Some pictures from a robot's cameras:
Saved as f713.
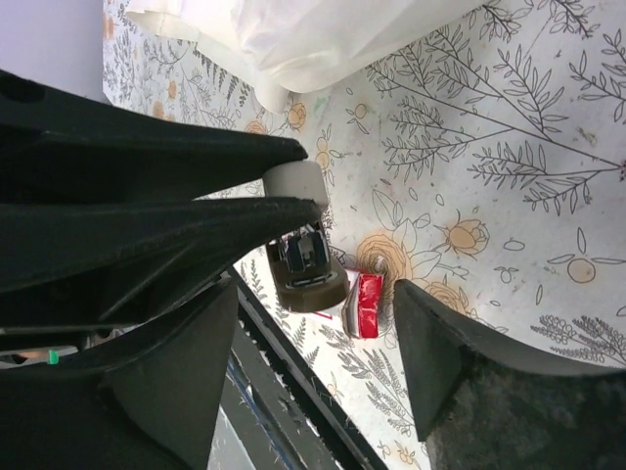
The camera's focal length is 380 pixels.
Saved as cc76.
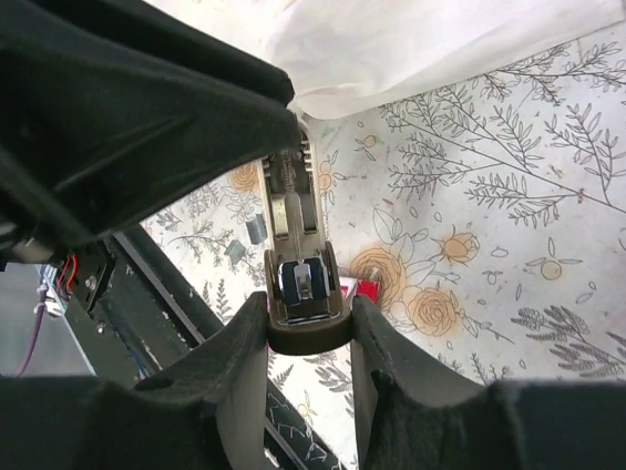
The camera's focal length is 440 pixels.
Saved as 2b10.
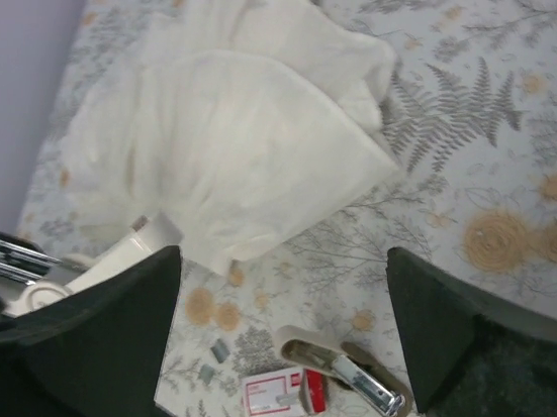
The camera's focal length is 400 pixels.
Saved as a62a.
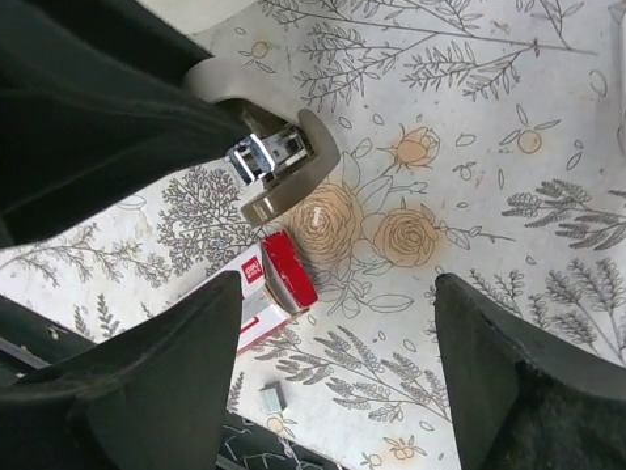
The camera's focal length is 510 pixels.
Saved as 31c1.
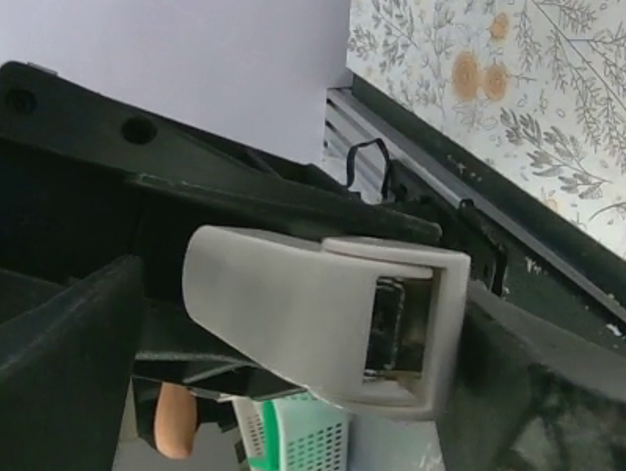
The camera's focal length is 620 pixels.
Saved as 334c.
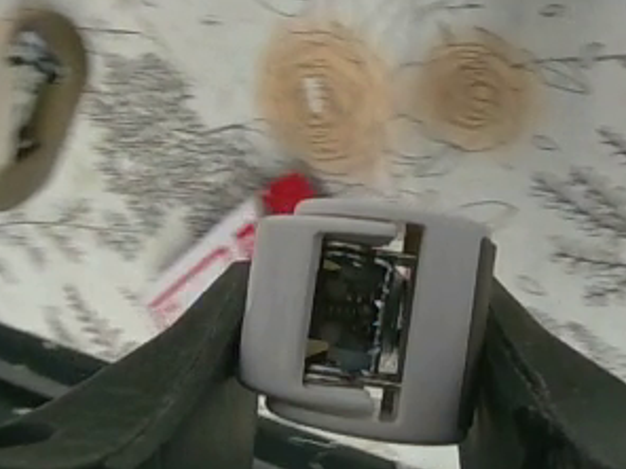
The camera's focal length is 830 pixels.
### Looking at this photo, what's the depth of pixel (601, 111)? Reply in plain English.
Along the camera's viewing axis, pixel (601, 111) is 17 cm out.

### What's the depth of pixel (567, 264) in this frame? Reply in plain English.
Seen from the camera, pixel (567, 264) lies at a depth of 19 cm.

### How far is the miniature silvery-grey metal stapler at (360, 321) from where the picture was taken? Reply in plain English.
The distance between the lens and the miniature silvery-grey metal stapler at (360, 321) is 11 cm.

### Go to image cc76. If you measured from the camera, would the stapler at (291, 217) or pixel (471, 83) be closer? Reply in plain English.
Depth-wise, of the stapler at (291, 217) and pixel (471, 83), the nearer is the stapler at (291, 217).

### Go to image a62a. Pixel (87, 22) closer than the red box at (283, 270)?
yep

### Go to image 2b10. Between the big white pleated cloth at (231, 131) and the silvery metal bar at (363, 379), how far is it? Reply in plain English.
The estimated distance from the big white pleated cloth at (231, 131) to the silvery metal bar at (363, 379) is 25 cm.

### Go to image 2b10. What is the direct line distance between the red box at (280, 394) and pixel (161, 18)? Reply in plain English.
The estimated distance from pixel (161, 18) to the red box at (280, 394) is 50 cm.

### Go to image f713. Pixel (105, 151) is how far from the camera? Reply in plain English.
The distance from the camera to pixel (105, 151) comes out to 10 cm.

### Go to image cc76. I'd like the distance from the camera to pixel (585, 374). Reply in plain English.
Pixel (585, 374) sits 20 cm from the camera.

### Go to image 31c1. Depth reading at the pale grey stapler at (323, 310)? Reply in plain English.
The pale grey stapler at (323, 310) lies at roughly 11 cm from the camera.

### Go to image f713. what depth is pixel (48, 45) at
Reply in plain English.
In camera coordinates, pixel (48, 45) has a depth of 60 cm.

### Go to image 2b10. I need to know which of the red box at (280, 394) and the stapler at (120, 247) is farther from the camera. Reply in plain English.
Between the red box at (280, 394) and the stapler at (120, 247), the more distant from the lens is the red box.

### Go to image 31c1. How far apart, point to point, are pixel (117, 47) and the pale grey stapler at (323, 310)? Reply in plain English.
Measured in 3D, the distance from pixel (117, 47) to the pale grey stapler at (323, 310) is 66 cm.

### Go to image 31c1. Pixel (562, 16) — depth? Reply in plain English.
From the lens, pixel (562, 16) is about 37 cm away.

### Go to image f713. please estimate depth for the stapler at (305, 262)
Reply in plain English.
Seen from the camera, the stapler at (305, 262) lies at a depth of 13 cm.

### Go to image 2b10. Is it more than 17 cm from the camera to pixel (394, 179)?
yep

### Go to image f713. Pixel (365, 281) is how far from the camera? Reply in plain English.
Measured from the camera, pixel (365, 281) is 21 cm away.

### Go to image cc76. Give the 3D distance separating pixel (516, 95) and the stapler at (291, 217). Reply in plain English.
The actual distance between pixel (516, 95) and the stapler at (291, 217) is close to 16 cm.

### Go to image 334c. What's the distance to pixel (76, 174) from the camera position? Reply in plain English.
The camera is separated from pixel (76, 174) by 28 cm.

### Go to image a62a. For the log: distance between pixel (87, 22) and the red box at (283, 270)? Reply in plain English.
distance from pixel (87, 22) to the red box at (283, 270) is roughly 13 cm

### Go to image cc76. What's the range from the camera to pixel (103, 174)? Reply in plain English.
Pixel (103, 174) lies at roughly 14 cm from the camera.

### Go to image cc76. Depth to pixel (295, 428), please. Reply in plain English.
The camera is separated from pixel (295, 428) by 30 cm.

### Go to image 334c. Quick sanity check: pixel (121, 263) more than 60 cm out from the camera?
nope

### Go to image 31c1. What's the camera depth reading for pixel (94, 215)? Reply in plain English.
The depth of pixel (94, 215) is 17 cm.

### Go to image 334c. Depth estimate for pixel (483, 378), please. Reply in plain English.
The camera is separated from pixel (483, 378) by 11 cm.

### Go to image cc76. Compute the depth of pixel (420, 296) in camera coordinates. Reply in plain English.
The image puts pixel (420, 296) at a depth of 25 cm.

